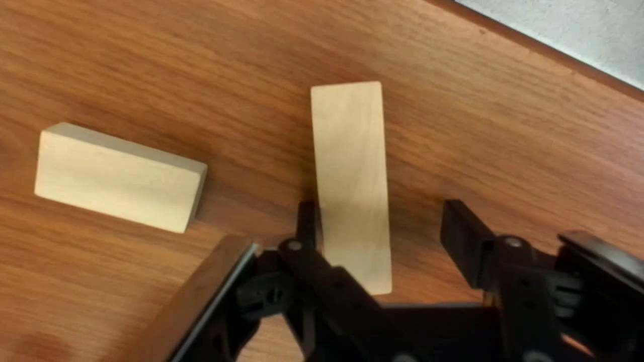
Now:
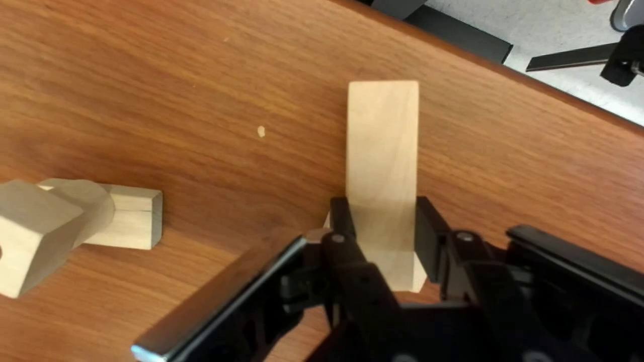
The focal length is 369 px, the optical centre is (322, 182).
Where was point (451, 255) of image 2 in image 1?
on the gripper
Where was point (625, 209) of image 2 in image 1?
[452, 118]
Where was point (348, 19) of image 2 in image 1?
out of view
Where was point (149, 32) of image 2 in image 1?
out of view
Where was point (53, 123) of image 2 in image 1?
out of view
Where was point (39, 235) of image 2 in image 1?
out of view
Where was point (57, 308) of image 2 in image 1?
out of view
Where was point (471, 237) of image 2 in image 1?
on the gripper
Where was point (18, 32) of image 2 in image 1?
out of view
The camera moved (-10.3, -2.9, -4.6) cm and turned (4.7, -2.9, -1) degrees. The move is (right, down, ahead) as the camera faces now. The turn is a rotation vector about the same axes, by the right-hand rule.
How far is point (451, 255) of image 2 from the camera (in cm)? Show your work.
Same point in image 1: it moves with the camera, so can't triangulate
Estimated depth ≈ 12.0 cm
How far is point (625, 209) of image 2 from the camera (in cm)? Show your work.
Same point in image 1: (452, 118)
Lens distortion: small
Without the rotation = (452, 118) rotated by (-4.7, 2.9, 1) degrees = (473, 150)
Disparity in x = 473 − 625 = -152 px
Pixels from centre = 473 − 322 = 151 px
Depth = (focal length × move right − pixels from centre × move ahead) / disparity = (369 × (-10.3) − 151 × (-4.6)) / (-152) = (-3800.7 − (-694.6)) / (-152) = -3106.1 / (-152) = 20.4 cm
